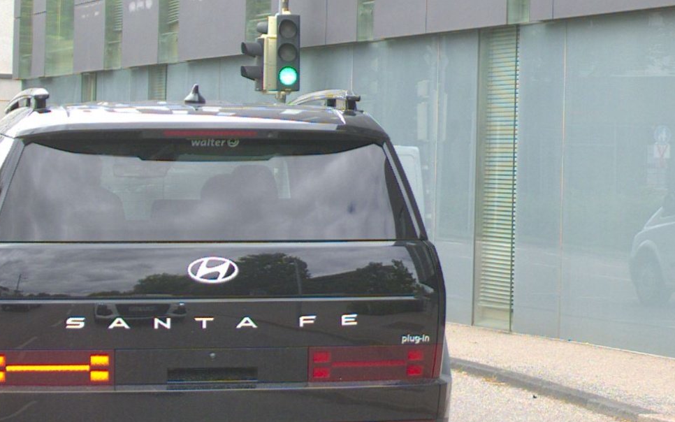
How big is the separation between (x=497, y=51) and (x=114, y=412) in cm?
1562

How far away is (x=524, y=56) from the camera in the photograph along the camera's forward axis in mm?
22333

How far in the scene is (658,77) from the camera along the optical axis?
780 inches

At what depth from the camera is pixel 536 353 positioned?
747 inches

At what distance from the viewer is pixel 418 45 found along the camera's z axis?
2497cm

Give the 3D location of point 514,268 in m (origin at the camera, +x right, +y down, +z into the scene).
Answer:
(1.67, 0.54, 22.64)

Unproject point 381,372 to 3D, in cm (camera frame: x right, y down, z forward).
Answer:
(14, 52, 779)

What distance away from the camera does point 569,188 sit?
21.3m

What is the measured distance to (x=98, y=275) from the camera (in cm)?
763

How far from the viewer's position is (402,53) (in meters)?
25.4

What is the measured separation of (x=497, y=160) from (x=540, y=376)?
652 cm

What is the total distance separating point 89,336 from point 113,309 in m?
0.11

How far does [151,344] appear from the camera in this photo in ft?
25.1

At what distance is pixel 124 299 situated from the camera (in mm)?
7594

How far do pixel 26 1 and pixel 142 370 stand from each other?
41354mm

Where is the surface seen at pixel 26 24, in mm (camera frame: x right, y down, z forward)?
(-6258, -3730, 48288)

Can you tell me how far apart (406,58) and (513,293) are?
363cm
